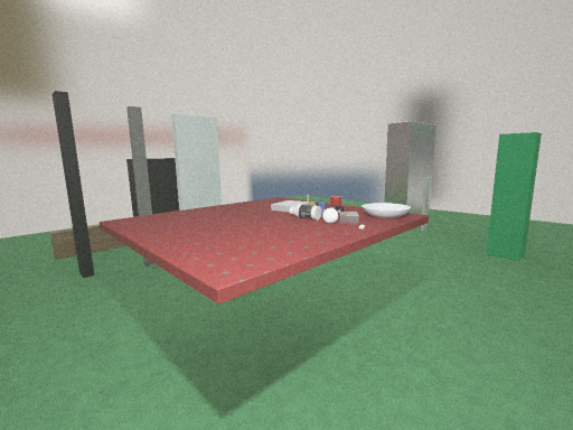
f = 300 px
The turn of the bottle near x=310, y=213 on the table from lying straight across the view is 35 deg.
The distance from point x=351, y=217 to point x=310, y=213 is 0.147 m.
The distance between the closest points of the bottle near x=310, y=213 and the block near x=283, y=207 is 0.075 m.
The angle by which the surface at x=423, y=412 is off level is 0 deg.
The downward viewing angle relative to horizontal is 11 deg.
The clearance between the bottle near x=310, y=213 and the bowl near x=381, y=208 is 0.154 m.
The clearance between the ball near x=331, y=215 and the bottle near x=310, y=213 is 0.040 m.
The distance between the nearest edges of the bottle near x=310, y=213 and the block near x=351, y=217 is 0.064 m.
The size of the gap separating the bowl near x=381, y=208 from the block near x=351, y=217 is 0.039 m.
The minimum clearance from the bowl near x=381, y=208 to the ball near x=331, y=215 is 0.128 m.
